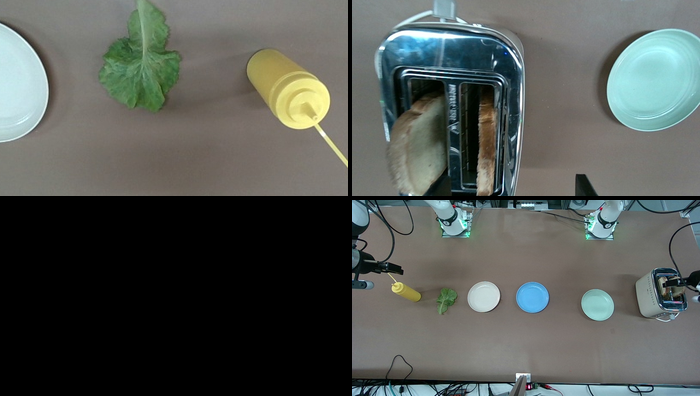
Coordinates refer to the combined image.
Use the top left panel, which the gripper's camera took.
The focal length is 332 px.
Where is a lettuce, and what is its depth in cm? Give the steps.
Location: (143, 67)
Edges: (120, 102), (165, 24)
Size in the image = √((165 - 120)² + (102 - 24)²) = 90 px
True size ≈ 14.2 cm
Depth = focal length × true size / size in the image = 332 × 14.2 / 90 = 52.4 cm
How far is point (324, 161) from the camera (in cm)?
58.2
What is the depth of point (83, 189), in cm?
59.8
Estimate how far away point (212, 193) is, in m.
0.603
